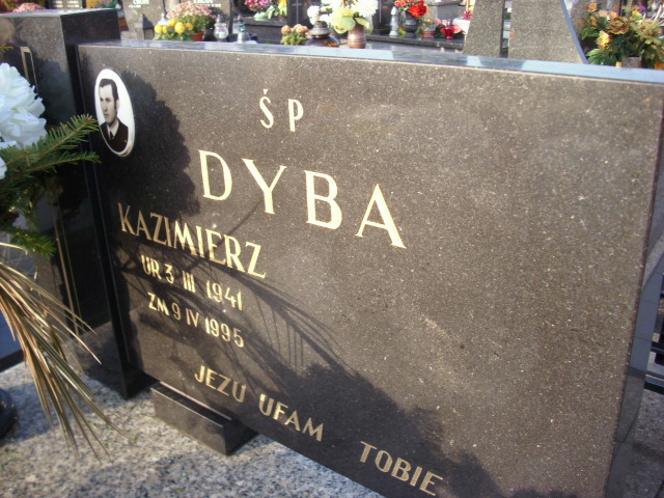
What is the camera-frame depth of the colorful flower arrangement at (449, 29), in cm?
490.0
